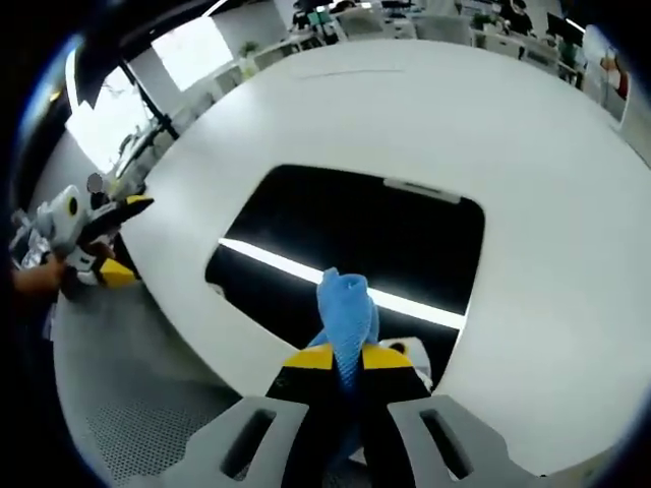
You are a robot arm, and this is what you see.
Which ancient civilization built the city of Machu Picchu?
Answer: Machu Picchu was built by the Inca civilization.
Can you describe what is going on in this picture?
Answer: A gripper is holding a piece of cloth over a dark, glossy panel that lies on a large pale table. Another gripper device is held by a hand at the left, and an office with desks and people can be seen in the background.
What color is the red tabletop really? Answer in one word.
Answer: White
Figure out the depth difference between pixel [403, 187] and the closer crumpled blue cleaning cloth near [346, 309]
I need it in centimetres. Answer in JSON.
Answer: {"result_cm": 6.8}
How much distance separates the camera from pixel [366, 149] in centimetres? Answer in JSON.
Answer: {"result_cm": 22.1}
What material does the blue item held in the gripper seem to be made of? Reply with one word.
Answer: Fabric
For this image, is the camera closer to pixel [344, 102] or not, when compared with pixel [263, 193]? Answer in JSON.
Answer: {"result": false}
